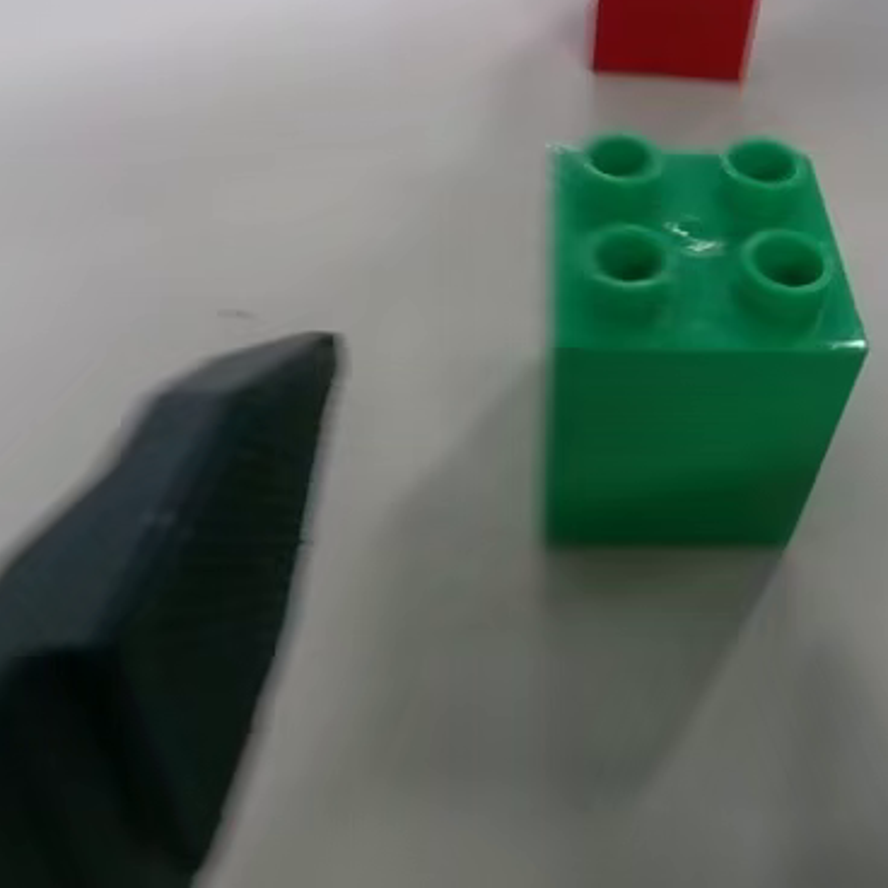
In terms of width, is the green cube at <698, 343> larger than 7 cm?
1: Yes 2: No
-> 2
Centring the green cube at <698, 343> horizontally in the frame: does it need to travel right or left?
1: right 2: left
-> 2
